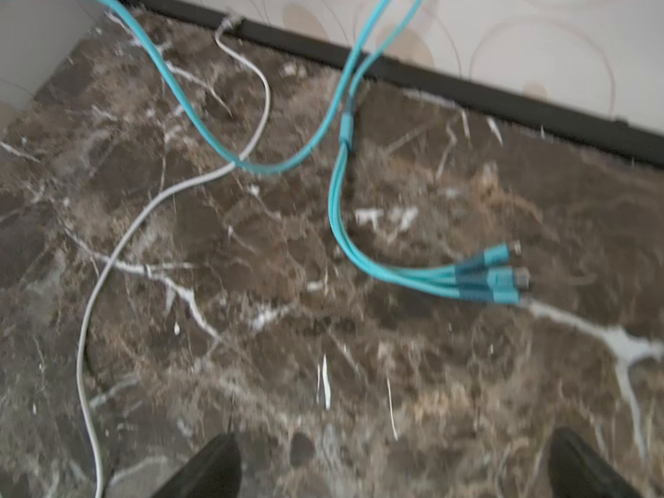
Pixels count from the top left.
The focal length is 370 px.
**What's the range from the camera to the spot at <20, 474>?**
291 mm.

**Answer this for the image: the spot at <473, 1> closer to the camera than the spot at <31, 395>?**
Yes.

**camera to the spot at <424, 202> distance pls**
229 mm.

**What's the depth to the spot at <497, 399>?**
177 mm.

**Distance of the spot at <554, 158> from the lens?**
202 mm.

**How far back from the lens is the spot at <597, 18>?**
180 mm.

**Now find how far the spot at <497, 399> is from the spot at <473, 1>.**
227 mm.

